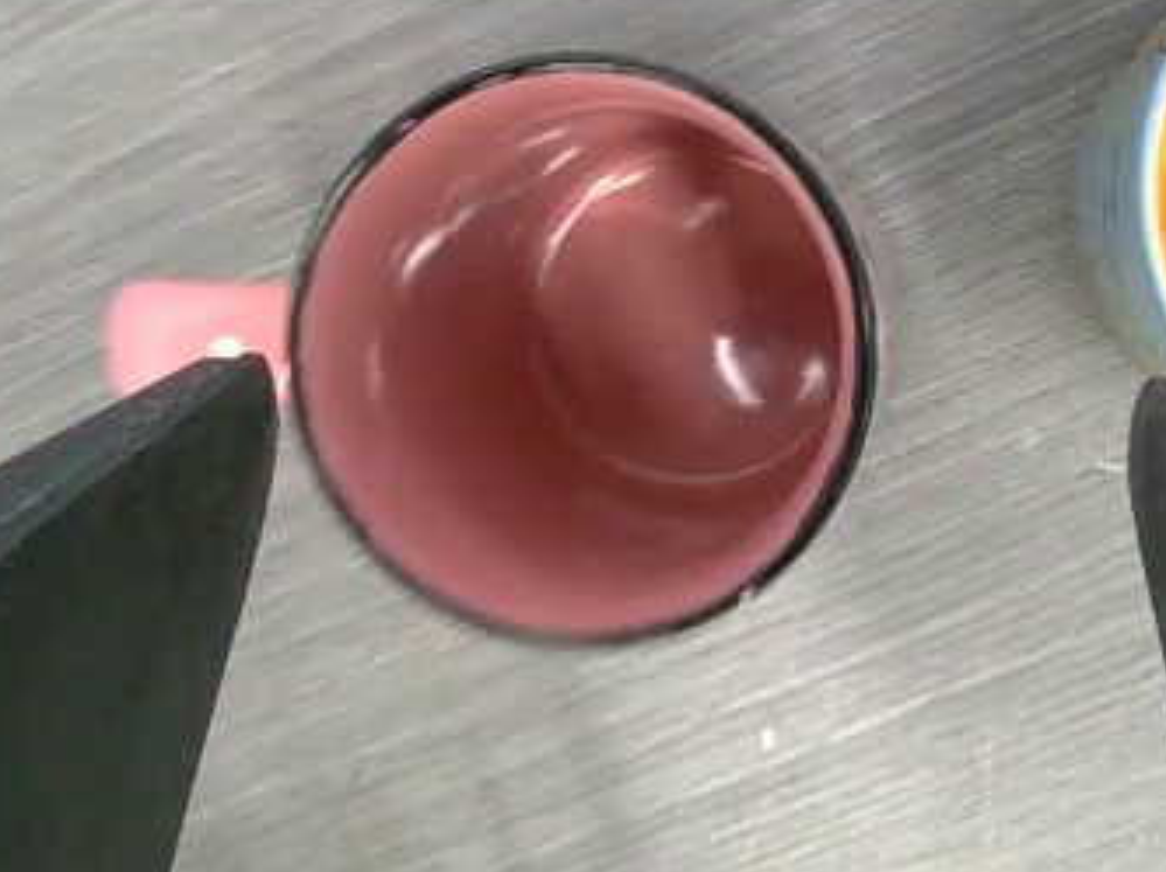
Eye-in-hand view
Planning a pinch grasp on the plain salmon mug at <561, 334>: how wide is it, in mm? Roughly 86 millimetres
